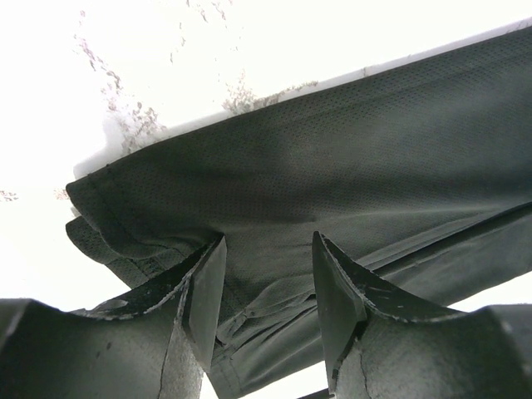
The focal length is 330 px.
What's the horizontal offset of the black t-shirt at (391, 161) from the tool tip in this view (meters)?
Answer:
Looks like 0.056 metres right.
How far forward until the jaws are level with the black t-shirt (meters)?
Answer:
Close to 0.025 metres.
